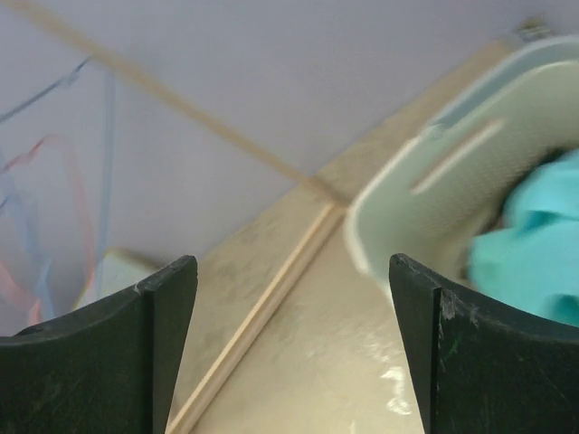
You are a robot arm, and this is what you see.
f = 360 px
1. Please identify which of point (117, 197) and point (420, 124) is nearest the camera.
point (420, 124)
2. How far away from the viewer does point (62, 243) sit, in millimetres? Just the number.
846
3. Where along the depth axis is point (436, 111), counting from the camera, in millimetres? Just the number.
590
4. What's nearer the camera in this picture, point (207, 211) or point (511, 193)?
point (511, 193)
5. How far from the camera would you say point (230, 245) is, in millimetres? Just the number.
873
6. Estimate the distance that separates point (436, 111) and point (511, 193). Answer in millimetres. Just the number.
211
